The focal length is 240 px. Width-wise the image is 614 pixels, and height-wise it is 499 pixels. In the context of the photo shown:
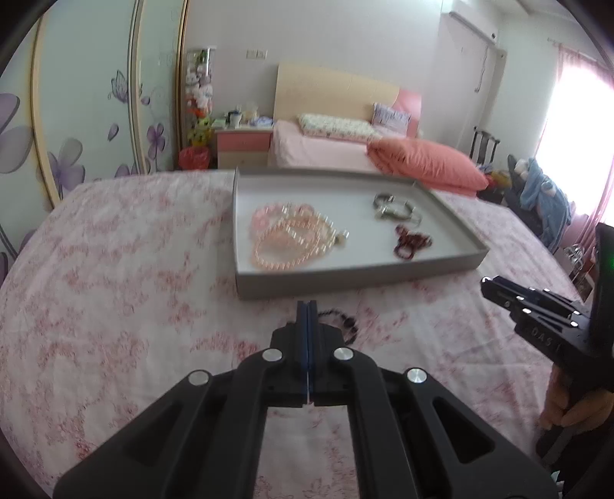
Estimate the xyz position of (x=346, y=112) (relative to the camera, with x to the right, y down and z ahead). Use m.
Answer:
(0.376, -1.291, 1.913)

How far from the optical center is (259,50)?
1.454 metres

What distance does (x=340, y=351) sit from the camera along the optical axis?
79 mm

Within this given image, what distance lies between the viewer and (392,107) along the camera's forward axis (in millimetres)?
1912

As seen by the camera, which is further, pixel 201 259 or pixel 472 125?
pixel 472 125

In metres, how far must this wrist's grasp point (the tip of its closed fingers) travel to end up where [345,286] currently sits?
0.090

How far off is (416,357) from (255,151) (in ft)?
6.263

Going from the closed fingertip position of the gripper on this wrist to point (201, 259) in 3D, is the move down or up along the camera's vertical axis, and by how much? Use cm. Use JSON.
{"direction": "up", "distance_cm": 2.6}

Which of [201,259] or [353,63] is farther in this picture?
[353,63]

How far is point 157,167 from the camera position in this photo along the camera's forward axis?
1.424 metres

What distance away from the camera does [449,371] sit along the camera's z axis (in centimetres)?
16.1

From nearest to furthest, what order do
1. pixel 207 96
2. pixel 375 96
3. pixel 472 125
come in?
pixel 207 96, pixel 375 96, pixel 472 125

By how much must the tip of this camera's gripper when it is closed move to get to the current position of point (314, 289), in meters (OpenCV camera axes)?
(0.008, 0.000, 0.074)

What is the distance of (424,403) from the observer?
52mm

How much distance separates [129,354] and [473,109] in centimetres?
349.5

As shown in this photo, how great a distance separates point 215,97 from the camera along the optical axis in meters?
1.666

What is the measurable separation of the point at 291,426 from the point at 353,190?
34.4 cm

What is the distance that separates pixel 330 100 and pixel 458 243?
2026mm

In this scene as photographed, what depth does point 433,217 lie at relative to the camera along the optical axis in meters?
0.358

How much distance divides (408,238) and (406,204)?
10.5cm

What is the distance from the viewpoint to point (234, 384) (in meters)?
0.062

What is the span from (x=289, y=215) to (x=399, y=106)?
7.671 ft

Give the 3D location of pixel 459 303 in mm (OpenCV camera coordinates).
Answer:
(177, 60, 224)

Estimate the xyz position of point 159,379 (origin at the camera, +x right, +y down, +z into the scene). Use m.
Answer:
(-0.107, 0.094, 0.128)

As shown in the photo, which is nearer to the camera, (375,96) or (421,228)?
(421,228)

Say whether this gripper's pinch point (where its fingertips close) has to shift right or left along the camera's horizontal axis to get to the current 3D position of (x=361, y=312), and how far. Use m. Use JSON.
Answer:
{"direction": "right", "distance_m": 0.050}

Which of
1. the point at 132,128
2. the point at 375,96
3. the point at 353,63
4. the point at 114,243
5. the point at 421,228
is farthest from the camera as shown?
the point at 375,96
